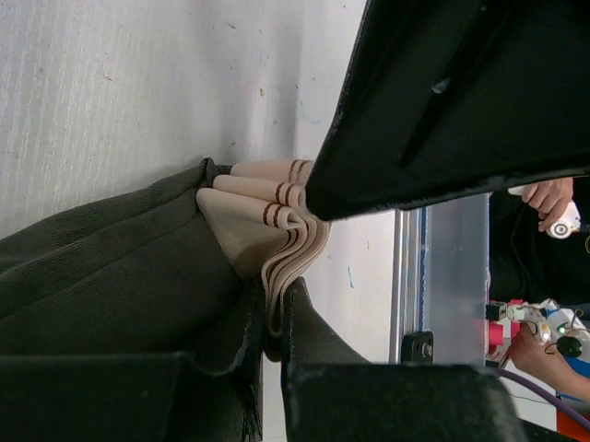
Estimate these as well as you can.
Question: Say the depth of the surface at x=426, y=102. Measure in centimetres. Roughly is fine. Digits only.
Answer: 8

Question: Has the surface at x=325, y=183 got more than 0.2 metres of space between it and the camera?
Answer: No

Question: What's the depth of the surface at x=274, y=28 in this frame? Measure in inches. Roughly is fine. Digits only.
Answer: 7

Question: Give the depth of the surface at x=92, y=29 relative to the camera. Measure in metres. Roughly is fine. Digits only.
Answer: 0.10

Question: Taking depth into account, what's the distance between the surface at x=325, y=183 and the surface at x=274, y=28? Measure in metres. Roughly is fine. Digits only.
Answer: 0.11

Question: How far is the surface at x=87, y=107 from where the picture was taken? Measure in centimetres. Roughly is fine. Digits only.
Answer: 10

